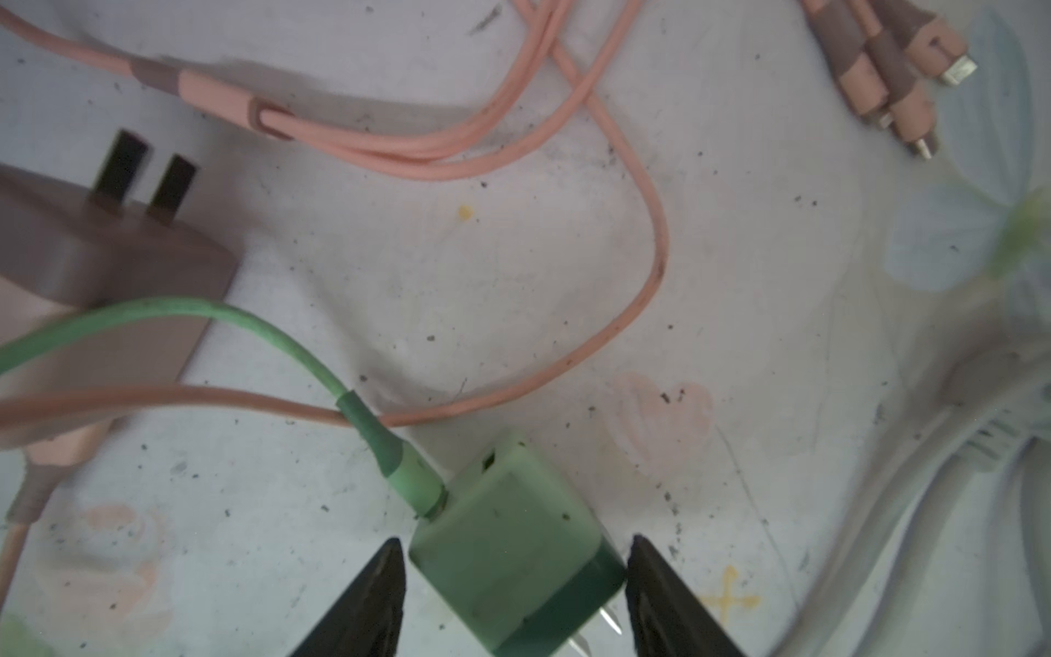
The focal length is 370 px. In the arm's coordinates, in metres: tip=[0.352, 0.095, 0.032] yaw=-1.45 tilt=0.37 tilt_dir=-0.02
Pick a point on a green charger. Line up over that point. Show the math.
Green charger: pixel (516, 555)
Going straight down, the gripper lands at: (511, 558)
Gap right in the picture ~ 0.001 m
Gap up in the picture ~ 0.003 m
Picture right, in the arm's axes = (cos(yaw), sin(yaw)) = (cos(-1.45), sin(-1.45)) = (0.121, -0.993)
Picture up, in the arm's axes = (-sin(yaw), cos(yaw)) = (0.993, 0.121)
Move = gap right * picture right + gap up * picture up = 0.001 * (0.121, -0.993) + 0.003 * (0.993, 0.121) = (0.003, -0.001) m
New position = tip + move = (0.352, 0.095) + (0.003, -0.001) = (0.355, 0.094) m
Length of the move = sqrt(0.003**2 + (-0.001)**2) = 0.003 m
Lined up before the move (within 0.02 m)? 0.003 < 0.02, so yes
